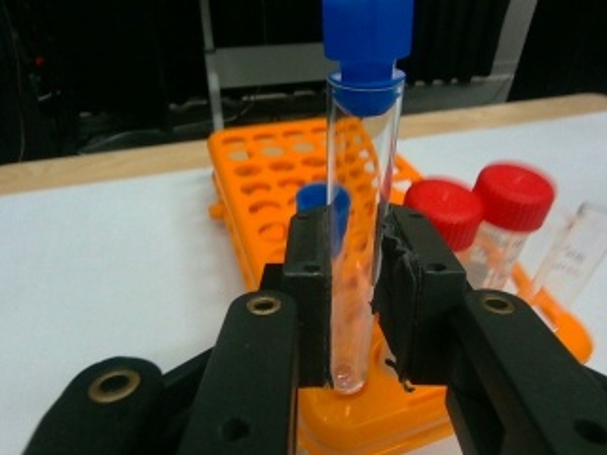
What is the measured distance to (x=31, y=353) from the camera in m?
0.211

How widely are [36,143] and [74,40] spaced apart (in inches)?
21.19

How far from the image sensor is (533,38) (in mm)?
1312

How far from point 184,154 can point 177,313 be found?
0.227m

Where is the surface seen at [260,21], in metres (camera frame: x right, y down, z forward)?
(-0.181, -0.882, 1.767)

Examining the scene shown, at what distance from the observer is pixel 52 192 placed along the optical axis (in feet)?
1.078

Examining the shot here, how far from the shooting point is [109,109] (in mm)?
1694

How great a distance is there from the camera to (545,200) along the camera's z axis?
106mm

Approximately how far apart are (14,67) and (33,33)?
632mm

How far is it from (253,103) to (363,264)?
6.961 feet

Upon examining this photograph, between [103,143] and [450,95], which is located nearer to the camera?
[103,143]

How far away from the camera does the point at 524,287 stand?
7.29 inches

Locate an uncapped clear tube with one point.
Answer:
(579, 251)

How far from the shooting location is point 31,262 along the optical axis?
0.866 ft

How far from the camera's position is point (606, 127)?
0.454 m

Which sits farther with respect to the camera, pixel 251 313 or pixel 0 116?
pixel 0 116

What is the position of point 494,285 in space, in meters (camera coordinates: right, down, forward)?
(0.060, 0.018, 0.127)

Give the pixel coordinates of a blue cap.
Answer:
[317,200]

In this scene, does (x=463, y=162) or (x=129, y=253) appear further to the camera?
(x=463, y=162)
